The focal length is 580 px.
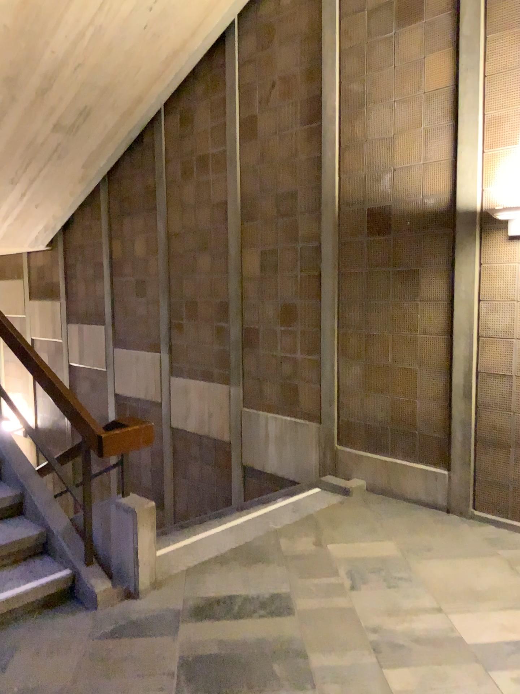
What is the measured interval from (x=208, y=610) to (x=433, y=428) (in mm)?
2235

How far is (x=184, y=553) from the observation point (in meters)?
3.58

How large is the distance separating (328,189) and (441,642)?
347 centimetres

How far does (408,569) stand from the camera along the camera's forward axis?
135 inches

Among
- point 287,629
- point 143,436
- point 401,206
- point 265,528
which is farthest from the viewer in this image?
point 401,206

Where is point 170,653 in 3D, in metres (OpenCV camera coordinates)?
(-0.41, 1.45, 2.65)

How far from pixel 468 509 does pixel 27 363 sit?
3196mm

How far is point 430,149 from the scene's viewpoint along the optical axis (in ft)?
13.9

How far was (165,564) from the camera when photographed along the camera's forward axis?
344cm

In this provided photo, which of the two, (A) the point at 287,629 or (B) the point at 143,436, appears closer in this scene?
(A) the point at 287,629

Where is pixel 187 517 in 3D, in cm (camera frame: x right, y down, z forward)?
(-62, 153, 495)

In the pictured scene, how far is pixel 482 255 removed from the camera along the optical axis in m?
4.05

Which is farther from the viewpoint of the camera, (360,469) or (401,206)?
(360,469)

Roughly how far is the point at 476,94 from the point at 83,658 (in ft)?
13.4

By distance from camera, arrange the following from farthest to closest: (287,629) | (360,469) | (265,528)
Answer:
(360,469)
(265,528)
(287,629)

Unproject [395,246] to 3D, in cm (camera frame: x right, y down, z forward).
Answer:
(107, -73, 452)

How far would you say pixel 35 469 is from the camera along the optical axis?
3.45m

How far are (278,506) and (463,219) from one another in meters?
2.52

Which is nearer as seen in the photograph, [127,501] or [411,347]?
[127,501]

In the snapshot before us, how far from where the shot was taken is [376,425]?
4762 mm

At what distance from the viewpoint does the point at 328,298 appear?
496 centimetres

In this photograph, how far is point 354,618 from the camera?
9.60 ft

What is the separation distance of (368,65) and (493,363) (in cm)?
252
